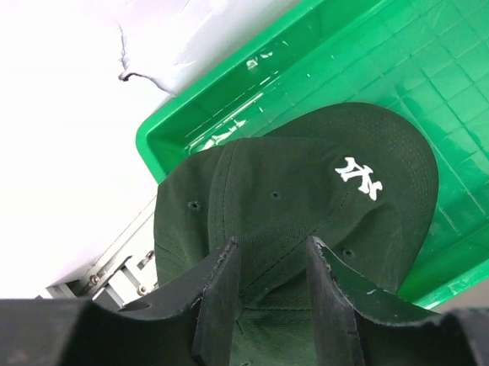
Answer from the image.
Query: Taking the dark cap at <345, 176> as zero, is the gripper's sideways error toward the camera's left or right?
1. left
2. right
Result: 1
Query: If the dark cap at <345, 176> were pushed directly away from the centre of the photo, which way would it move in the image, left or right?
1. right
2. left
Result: 1
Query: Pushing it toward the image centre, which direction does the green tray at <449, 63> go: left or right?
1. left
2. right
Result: 1
